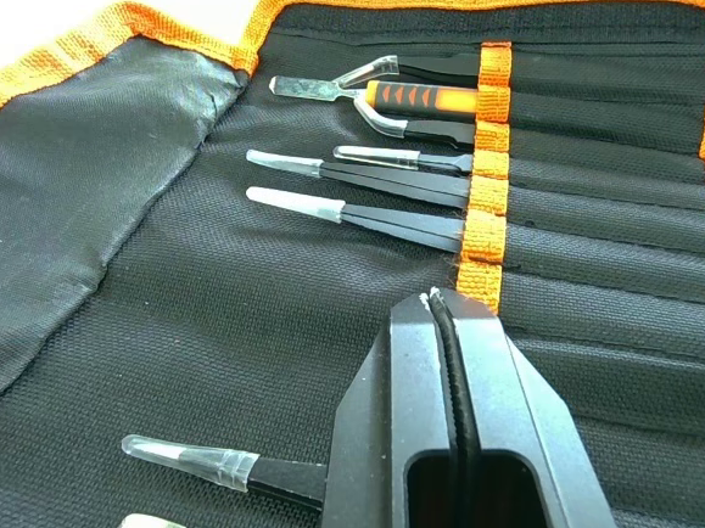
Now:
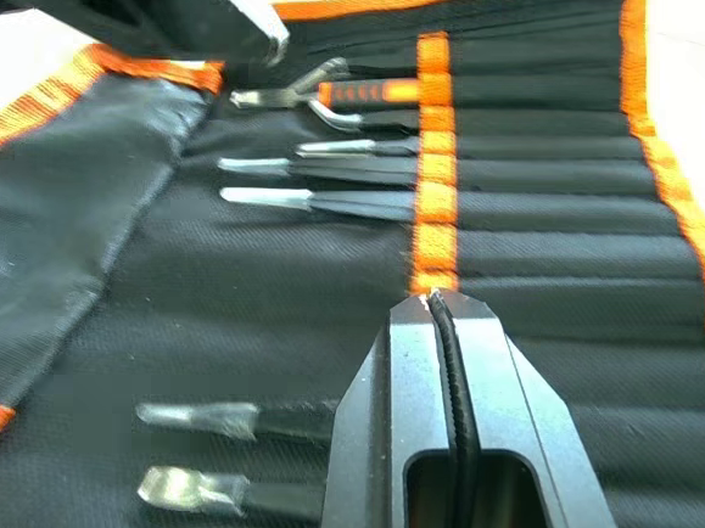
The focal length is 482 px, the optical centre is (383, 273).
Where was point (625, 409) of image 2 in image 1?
[686, 525]
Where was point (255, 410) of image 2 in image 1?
[254, 459]
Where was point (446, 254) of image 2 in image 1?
[487, 300]
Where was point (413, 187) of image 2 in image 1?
[459, 213]
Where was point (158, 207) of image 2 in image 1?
[173, 197]
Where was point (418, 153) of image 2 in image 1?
[468, 174]
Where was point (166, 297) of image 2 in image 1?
[167, 305]
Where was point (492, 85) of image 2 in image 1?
[556, 108]
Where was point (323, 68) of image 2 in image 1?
[372, 64]
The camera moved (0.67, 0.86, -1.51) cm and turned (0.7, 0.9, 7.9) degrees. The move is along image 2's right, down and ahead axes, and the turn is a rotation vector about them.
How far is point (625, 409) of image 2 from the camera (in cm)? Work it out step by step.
Same point in image 1: (686, 525)
Lens distortion: too large to triangulate
Depth ~ 9.3 cm
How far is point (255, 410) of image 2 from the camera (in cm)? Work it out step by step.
Same point in image 1: (254, 459)
Lens distortion: small
Corrected for the turn = (254, 459) rotated by (-0.7, -0.9, -7.9) degrees = (273, 483)
Parallax in y = 483 - 410 = 73 px
Pixels from centre = 483 - 273 = 210 px
Depth = (focal length * move down - pixels from centre * move ahead) / parallax = (482 * 0.86 - 210 * (-1.51)) / 73 = (414.52 - (-317.1)) / 73 = 731.62 / 73 = 10.0 cm
